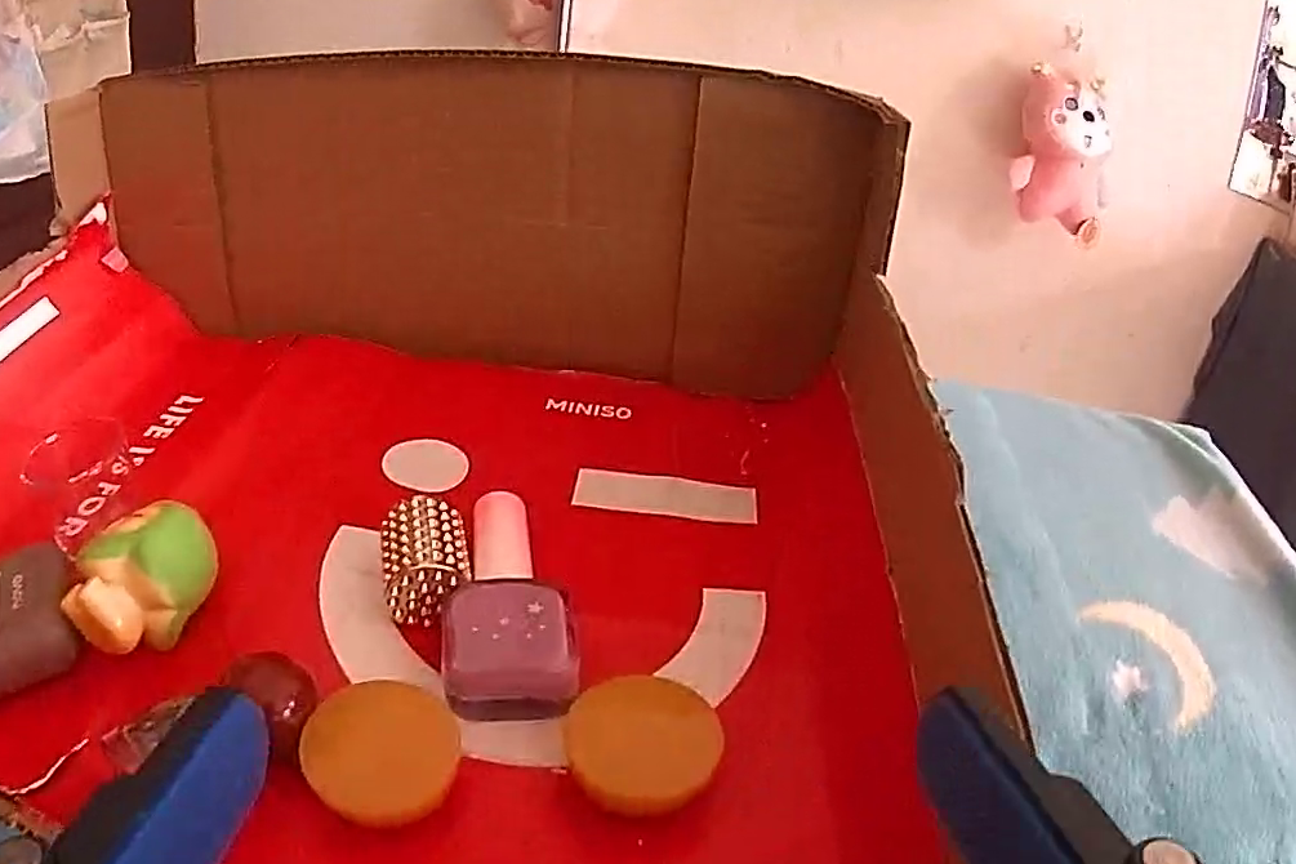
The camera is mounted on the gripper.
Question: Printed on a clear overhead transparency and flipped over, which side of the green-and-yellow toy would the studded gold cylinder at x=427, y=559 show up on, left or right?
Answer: Left.

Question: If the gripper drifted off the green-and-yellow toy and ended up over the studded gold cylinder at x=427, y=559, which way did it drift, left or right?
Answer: Right.

